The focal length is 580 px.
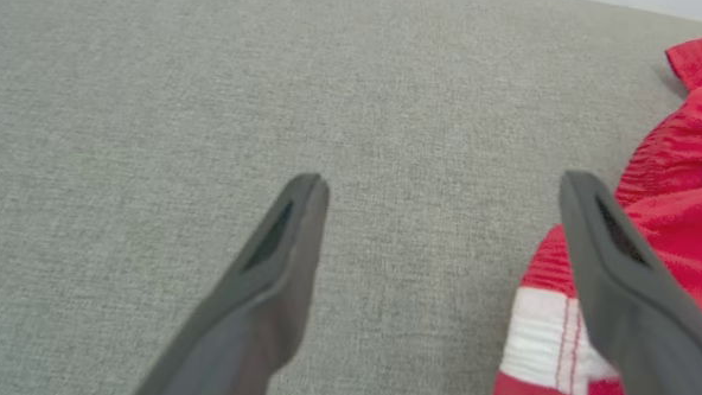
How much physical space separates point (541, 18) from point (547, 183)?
0.158m

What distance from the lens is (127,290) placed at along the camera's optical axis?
0.198 metres

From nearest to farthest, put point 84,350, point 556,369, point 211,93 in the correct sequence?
point 556,369, point 84,350, point 211,93

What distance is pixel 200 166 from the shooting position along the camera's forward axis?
0.233m

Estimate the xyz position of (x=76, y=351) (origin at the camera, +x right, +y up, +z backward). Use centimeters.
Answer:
(-7.8, -4.3, -18.5)

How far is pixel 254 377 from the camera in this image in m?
0.079

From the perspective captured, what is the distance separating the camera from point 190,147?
240 mm

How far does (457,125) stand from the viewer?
10.16 inches

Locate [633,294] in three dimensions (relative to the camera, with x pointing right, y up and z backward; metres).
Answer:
(0.036, -0.013, -0.073)

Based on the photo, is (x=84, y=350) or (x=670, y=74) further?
(x=670, y=74)

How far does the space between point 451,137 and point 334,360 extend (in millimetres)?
109

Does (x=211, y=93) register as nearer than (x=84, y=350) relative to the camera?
No

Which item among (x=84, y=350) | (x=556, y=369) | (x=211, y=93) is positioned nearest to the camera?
(x=556, y=369)

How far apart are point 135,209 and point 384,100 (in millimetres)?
114

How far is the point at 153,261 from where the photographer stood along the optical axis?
0.205m

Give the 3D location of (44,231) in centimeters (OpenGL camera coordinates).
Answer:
(-10.1, -1.0, -21.0)

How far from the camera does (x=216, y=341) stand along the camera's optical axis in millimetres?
75

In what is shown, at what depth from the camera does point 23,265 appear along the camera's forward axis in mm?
202

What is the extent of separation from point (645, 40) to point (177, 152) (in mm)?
283

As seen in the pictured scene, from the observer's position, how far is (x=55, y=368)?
7.15 inches

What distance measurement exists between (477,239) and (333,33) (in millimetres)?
150

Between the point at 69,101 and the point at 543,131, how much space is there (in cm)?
20.8
